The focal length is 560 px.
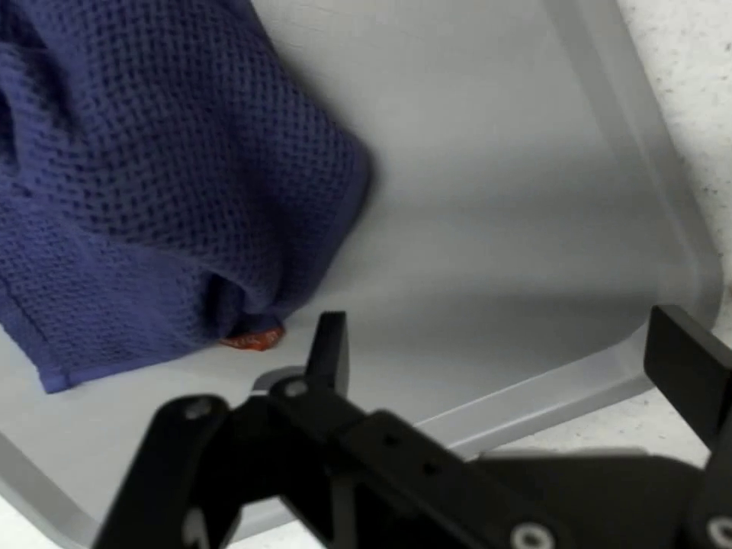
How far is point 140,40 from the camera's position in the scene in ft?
0.586

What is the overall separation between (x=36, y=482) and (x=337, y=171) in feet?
0.945

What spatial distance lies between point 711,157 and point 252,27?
0.634 ft

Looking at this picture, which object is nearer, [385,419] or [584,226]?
[385,419]

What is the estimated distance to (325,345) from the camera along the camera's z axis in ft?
0.451

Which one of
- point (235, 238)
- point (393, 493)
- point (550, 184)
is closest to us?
point (393, 493)

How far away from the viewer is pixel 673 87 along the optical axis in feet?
0.701

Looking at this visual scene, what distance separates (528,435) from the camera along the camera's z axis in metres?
0.275

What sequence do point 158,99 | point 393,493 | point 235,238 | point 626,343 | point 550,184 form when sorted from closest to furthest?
point 393,493 → point 158,99 → point 235,238 → point 550,184 → point 626,343

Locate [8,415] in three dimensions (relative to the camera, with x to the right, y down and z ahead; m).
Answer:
(-0.211, 0.083, 0.341)

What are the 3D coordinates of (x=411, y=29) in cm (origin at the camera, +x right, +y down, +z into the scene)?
(1.8, -9.6, 21.7)

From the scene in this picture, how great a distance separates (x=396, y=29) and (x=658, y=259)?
0.150 m

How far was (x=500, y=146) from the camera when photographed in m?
0.231

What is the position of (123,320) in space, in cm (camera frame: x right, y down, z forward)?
(-12.2, 2.3, 28.7)

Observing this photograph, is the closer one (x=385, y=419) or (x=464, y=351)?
(x=385, y=419)

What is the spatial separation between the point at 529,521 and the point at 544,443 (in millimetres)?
247

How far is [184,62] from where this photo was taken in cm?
18.7

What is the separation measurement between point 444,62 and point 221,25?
0.085m

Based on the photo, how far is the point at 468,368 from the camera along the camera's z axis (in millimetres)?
282

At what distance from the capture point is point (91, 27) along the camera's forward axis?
0.174 m

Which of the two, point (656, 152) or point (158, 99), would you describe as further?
point (656, 152)

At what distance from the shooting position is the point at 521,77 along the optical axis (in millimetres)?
219

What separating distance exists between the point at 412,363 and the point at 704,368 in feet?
0.555
